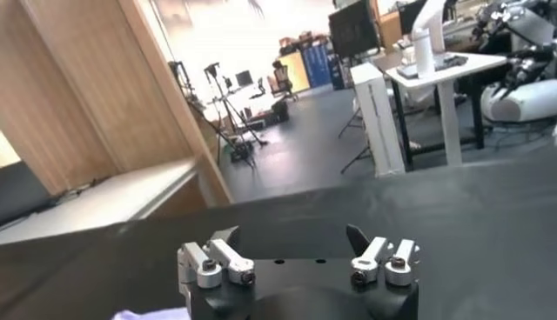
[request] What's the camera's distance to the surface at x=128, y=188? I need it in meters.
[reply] The depth is 1.264 meters.
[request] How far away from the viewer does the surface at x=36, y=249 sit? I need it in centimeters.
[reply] Estimated at 91.4 centimeters.
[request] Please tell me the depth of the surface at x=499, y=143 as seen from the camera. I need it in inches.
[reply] About 79.0 inches.
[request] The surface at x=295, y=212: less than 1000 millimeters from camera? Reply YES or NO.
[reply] YES.
